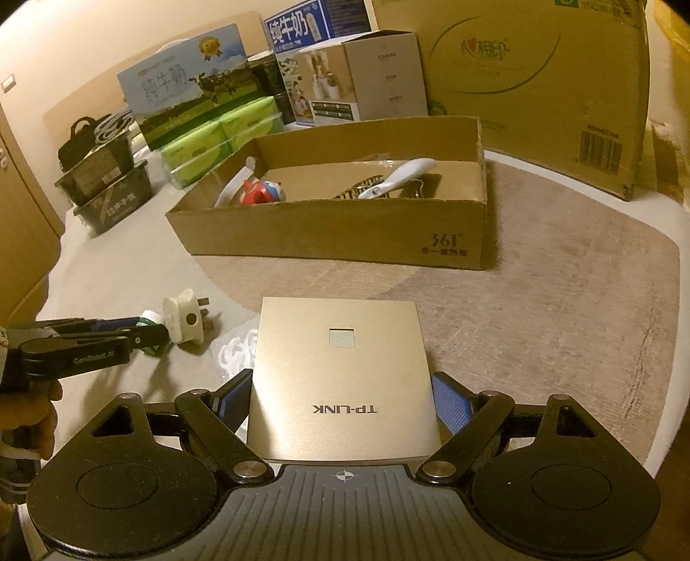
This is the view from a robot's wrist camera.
point <359, 227> depth beyond point <332, 417> - 14 cm
point <213, 231> depth beyond point <301, 434> - 21 cm
point <555, 213> depth beyond point <457, 203> - 7 cm
point <145, 63> observed depth - 41 cm
distance from point <301, 434> to point <555, 213> - 32 cm
point <145, 63> to point <359, 227> straight line - 60 cm
